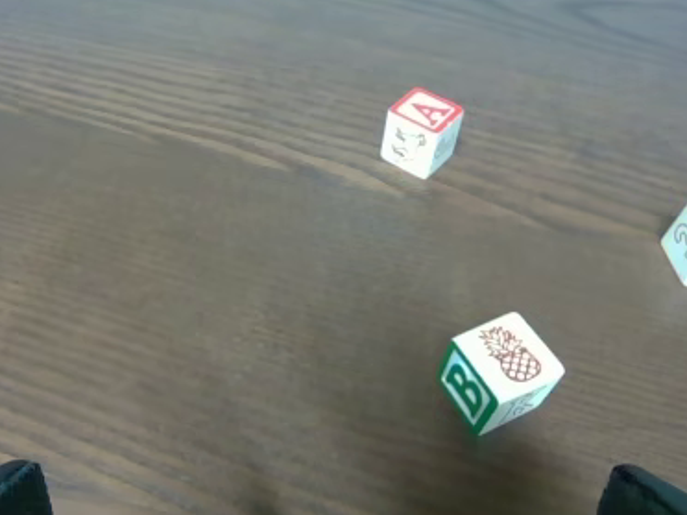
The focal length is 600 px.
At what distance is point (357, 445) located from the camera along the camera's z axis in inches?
8.66

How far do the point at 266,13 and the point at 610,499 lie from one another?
400mm

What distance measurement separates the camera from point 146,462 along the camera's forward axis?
0.208 m

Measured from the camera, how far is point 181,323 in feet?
0.812

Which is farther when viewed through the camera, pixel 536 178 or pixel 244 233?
pixel 536 178

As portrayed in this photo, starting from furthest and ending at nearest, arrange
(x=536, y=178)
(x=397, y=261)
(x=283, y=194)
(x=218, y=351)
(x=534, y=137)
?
(x=534, y=137), (x=536, y=178), (x=283, y=194), (x=397, y=261), (x=218, y=351)

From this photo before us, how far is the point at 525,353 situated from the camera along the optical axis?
0.712ft

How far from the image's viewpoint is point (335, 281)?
27.0 cm

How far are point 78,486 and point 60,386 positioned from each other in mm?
42

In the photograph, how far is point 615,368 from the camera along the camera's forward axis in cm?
25.4

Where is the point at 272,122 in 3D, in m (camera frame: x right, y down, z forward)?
(-0.041, -0.076, 0.342)

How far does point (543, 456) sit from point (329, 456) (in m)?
0.081

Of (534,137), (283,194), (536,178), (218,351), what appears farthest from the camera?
(534,137)

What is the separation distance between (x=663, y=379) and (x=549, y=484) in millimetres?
76

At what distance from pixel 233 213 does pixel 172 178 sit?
1.60 inches

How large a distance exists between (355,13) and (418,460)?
32.7cm

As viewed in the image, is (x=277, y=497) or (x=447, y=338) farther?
(x=447, y=338)

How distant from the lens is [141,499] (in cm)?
19.9

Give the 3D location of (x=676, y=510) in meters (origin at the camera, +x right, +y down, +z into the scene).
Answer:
(0.043, 0.033, 0.077)

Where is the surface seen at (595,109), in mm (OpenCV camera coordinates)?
(155, -91, 379)

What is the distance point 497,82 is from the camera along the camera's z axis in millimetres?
390

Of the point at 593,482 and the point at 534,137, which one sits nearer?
the point at 593,482

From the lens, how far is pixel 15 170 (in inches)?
11.72
